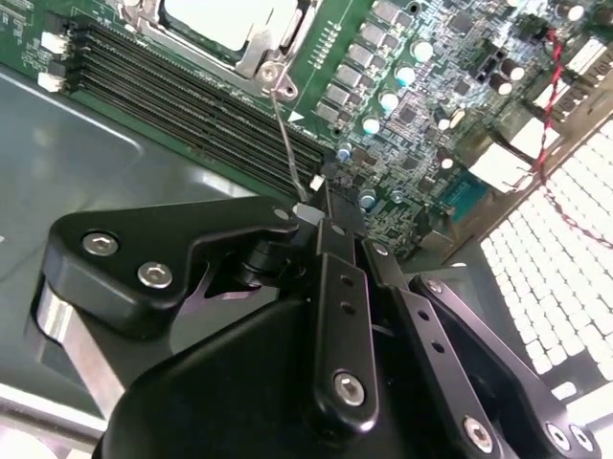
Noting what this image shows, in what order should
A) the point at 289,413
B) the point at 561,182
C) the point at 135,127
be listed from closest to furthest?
the point at 289,413 < the point at 561,182 < the point at 135,127

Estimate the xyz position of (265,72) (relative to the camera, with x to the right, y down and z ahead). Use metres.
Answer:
(-0.019, -0.075, 0.181)

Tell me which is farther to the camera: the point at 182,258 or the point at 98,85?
the point at 98,85

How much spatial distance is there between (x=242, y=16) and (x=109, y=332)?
0.490ft

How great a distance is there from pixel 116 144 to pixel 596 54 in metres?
0.229

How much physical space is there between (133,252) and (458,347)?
8.6 cm

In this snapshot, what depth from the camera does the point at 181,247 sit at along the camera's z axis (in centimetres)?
8.2

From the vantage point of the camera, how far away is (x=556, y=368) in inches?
4.80

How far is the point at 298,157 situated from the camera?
0.681ft

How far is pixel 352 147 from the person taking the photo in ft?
0.672

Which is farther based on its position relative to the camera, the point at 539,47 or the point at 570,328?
the point at 539,47

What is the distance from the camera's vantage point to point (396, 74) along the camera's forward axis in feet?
0.583

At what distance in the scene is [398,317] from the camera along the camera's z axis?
91mm

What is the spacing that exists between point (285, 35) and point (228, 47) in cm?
2.7

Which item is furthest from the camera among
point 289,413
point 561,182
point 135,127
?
point 135,127

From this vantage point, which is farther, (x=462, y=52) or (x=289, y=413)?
(x=462, y=52)

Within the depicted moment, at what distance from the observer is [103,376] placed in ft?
0.215

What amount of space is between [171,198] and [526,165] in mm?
173

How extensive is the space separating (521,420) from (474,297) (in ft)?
0.291

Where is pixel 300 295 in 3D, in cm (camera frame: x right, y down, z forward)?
(-0.1, 1.7, 9.3)

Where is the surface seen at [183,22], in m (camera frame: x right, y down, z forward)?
(-0.056, -0.095, 0.173)

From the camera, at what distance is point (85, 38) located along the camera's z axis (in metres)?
0.181

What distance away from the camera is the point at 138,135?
213mm
